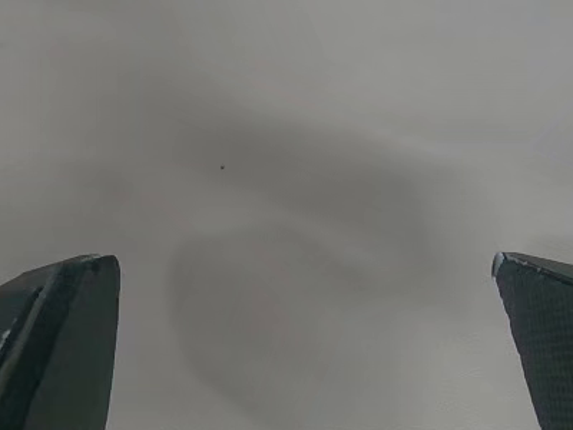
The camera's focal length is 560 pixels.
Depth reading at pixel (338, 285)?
Depth: 11 centimeters.
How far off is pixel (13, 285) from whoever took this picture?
Around 7 centimeters.
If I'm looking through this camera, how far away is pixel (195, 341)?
Roughly 11 centimeters.
